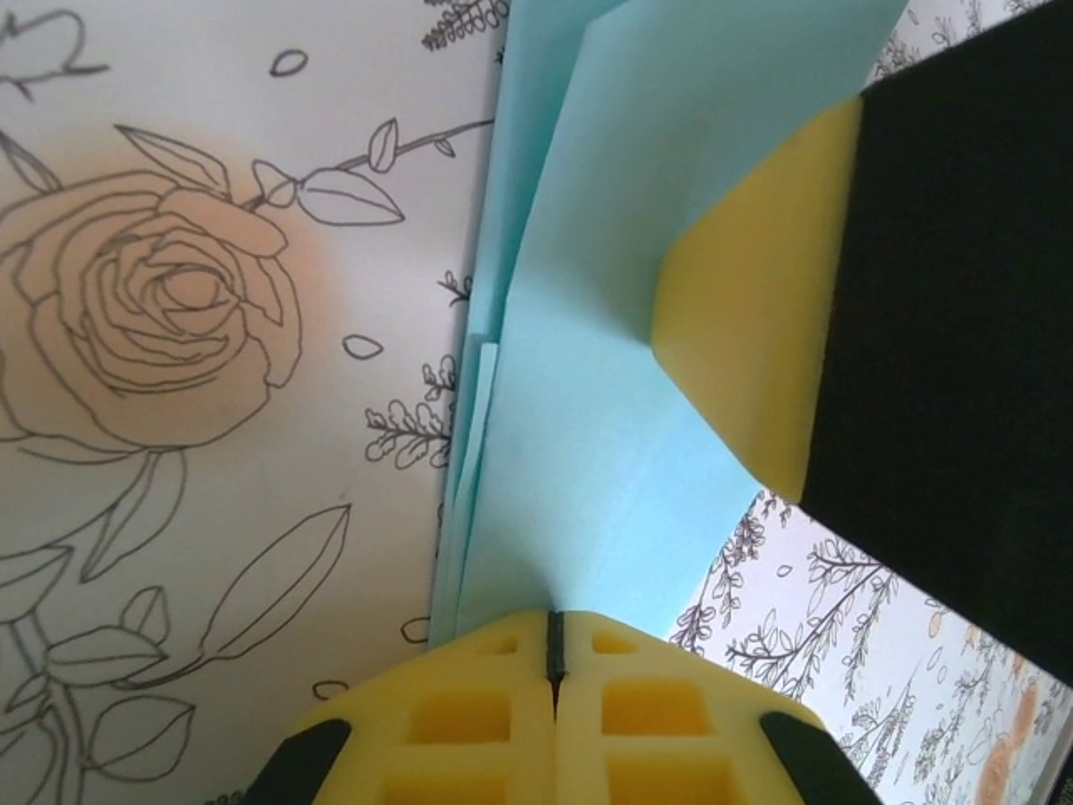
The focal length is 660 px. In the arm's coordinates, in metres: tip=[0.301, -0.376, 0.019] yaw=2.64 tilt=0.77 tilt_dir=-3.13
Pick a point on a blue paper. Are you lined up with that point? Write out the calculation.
Blue paper: pixel (606, 495)
Where the gripper would land if lowered vertically: (538, 634)
Offset right in the image ≈ 0.012 m
Offset up in the image ≈ 0.020 m
Image right, in the arm's axes = (cos(yaw), sin(yaw)) = (cos(2.64), sin(2.64)) = (-0.877, 0.481)
Image up, in the arm's axes = (-sin(yaw), cos(yaw)) = (-0.481, -0.877)
Move = offset right × image right + offset up × image up = 0.012 × (-0.877, 0.481) + 0.020 × (-0.481, -0.877) = (-0.020, -0.012) m
Goal = tip + move = (0.301, -0.376) + (-0.020, -0.012) = (0.281, -0.388) m
Distance to move = √((-0.020)² + (-0.012)²) = 0.023 m
Lined up (within 0.02 m)? 0.023 ≥ 0.02, so no
